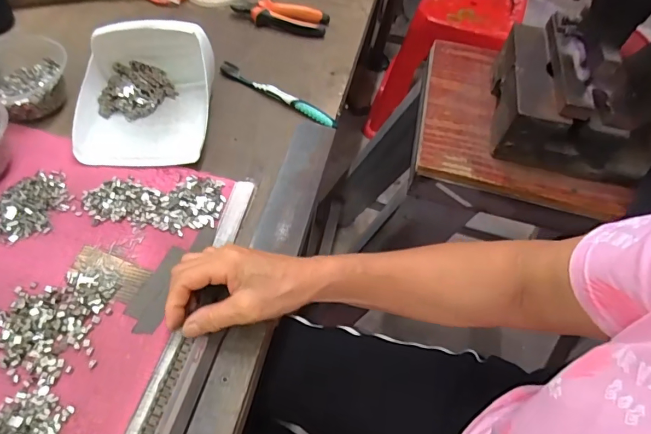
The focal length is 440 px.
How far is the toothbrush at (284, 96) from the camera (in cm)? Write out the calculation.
Edges: (220, 66), (336, 124)
Physical size across the line of sight ≈ 17.3 cm
Size in the image = √((336 - 220)² + (124 - 66)²) = 130 px
Depth = focal length × physical size / size in the image = 440 × 17.3 / 130 = 58.6 cm
